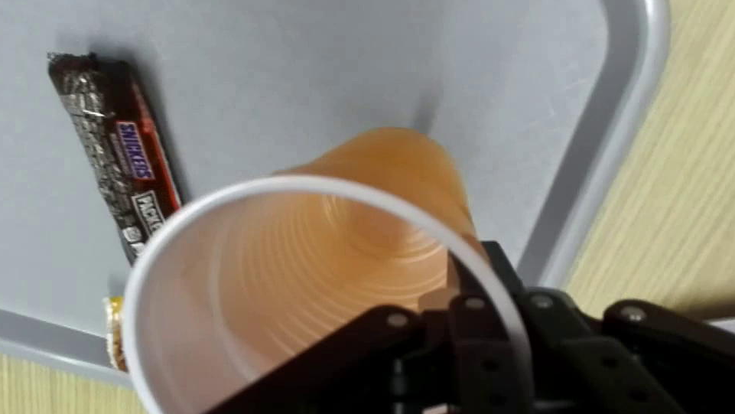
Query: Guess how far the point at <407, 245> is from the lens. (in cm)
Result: 24.6 cm or so.
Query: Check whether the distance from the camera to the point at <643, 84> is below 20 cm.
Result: No.
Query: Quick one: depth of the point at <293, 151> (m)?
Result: 0.285 m, roughly.
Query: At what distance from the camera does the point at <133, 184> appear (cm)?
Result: 27.7 cm from the camera.
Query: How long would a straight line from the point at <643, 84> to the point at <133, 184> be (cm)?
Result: Just about 23.9 cm.
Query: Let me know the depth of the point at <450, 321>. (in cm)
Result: Maybe 11.7 cm.
